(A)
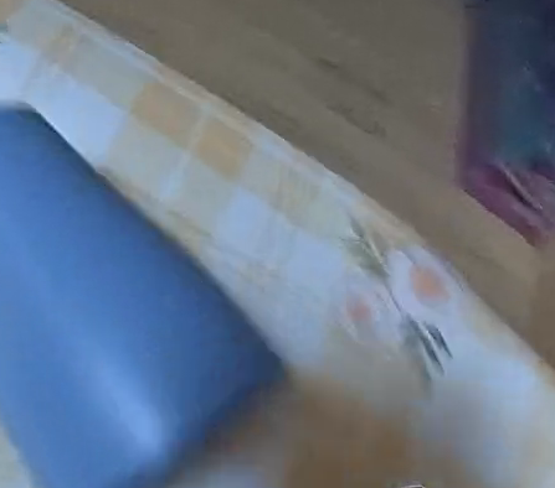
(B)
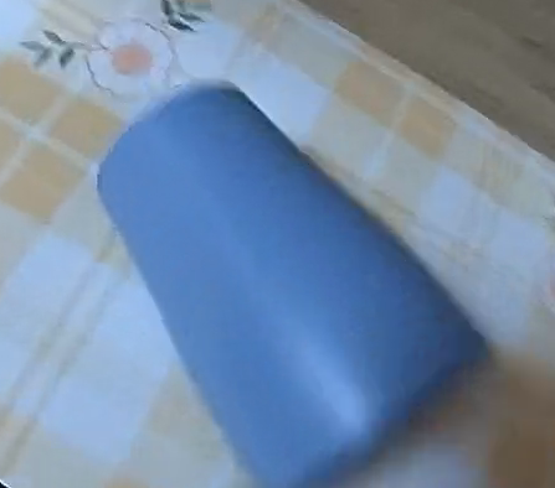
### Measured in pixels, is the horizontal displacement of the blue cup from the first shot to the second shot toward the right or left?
Right.

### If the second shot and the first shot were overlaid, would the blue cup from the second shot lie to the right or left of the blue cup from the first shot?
Right.

